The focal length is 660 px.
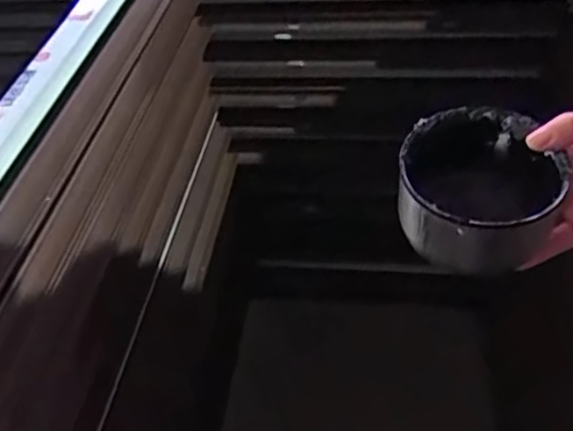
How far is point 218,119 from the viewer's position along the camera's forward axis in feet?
3.94

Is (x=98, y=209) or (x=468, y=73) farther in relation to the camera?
(x=468, y=73)

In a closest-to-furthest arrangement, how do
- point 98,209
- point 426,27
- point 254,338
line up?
point 98,209, point 426,27, point 254,338

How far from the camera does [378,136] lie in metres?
1.23

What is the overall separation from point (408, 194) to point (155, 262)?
546mm

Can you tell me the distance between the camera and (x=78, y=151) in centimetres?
67.2

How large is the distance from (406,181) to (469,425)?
1.27 m

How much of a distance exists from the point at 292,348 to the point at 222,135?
53.9 cm

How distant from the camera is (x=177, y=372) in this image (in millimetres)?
1385

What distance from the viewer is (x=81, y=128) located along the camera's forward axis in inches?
26.54

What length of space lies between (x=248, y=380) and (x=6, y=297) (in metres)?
0.98

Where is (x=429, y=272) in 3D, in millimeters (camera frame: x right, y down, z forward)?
(322, 128, 1486)

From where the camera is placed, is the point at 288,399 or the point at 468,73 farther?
the point at 288,399

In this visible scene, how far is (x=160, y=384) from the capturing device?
1368mm

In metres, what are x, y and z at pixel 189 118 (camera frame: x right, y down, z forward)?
(-0.163, -0.163, 1.112)

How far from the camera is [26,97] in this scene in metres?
0.59

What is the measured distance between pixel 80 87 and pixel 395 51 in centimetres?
55.8

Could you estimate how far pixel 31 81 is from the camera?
1.969 feet

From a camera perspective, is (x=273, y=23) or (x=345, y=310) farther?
(x=345, y=310)

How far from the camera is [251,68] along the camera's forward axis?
112.9 centimetres

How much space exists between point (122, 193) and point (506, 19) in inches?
24.81

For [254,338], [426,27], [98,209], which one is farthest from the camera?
[254,338]

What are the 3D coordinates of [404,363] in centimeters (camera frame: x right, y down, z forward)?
(27.5, 34.5, 153.5)
